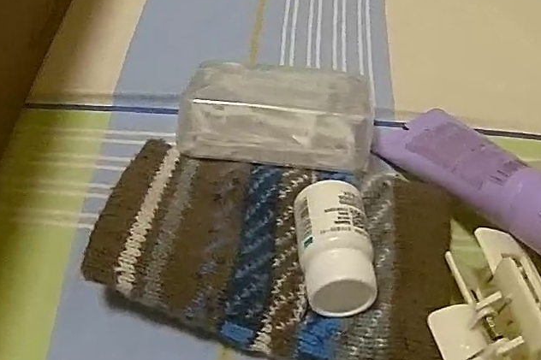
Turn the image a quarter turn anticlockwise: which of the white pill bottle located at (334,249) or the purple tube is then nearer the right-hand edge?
The white pill bottle.
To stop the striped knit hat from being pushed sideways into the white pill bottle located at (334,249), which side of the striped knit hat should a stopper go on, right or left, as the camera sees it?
Right.
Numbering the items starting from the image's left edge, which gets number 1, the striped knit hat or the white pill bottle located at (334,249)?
The striped knit hat.
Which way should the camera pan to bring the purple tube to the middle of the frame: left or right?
Right.
